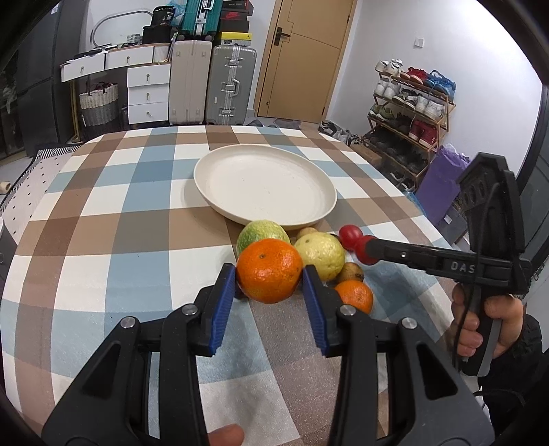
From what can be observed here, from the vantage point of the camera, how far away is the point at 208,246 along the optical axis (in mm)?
240

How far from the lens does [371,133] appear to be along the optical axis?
6.175 ft

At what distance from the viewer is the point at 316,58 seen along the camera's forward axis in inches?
82.81

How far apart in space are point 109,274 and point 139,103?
187.0 centimetres

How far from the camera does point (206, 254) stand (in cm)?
23.1

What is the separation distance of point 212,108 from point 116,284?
5.931ft

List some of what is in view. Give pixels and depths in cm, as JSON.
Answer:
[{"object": "plate", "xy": [264, 185], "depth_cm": 35.1}]

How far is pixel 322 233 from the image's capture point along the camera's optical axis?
21.7 cm

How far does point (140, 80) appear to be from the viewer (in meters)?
1.257

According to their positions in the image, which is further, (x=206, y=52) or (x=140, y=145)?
(x=206, y=52)

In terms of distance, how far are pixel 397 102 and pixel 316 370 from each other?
199.8cm

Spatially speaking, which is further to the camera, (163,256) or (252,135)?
(252,135)

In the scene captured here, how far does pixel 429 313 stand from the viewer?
0.208m

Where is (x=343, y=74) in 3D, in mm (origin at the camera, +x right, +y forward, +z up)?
(1025, 2301, 1936)

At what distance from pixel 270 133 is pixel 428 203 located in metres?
1.459

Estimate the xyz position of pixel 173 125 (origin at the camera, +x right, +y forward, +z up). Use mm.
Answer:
(-849, 1629, 807)

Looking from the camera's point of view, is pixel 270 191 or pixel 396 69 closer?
pixel 270 191

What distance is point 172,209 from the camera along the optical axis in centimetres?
27.3
